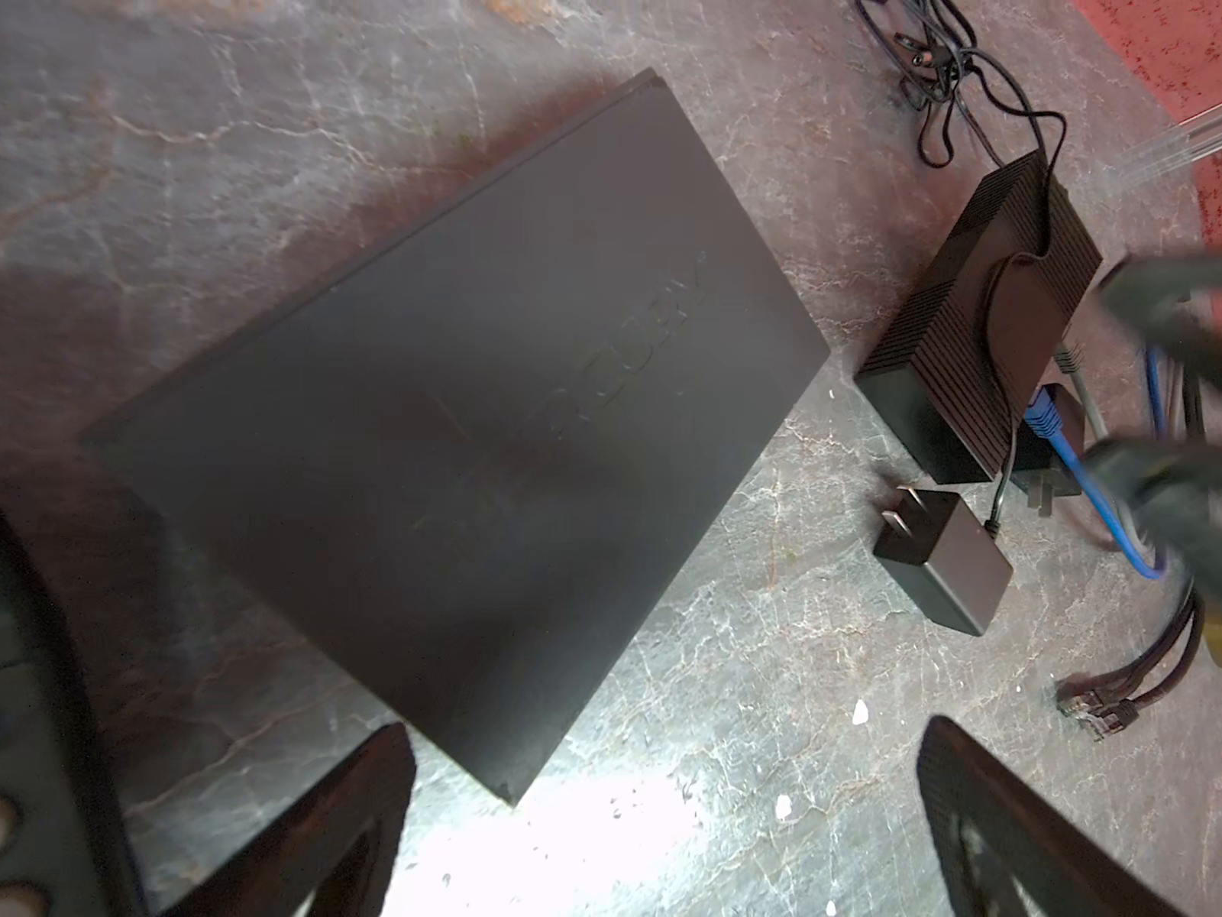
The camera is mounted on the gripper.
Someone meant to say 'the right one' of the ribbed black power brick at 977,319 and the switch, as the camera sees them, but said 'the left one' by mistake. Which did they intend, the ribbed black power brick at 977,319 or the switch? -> The ribbed black power brick
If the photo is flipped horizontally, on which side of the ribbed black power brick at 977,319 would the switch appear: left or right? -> Right
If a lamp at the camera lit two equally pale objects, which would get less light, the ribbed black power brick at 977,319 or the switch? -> The ribbed black power brick
